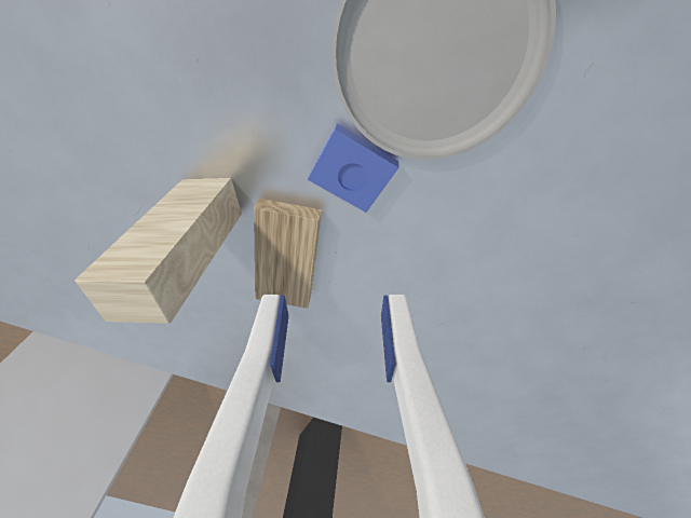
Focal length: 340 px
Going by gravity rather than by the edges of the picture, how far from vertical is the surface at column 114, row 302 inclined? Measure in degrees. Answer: Roughly 90°
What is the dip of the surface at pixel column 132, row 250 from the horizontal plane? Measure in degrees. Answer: Roughly 90°
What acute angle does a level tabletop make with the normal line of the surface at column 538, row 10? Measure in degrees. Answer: Roughly 61°
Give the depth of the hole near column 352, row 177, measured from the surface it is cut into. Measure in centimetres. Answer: Roughly 0.4 cm
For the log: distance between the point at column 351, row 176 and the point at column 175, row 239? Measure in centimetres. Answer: Roughly 15.9 cm
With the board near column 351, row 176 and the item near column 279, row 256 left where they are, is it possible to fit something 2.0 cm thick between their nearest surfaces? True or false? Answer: True
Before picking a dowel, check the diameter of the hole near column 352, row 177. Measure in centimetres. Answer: Roughly 2.8 cm
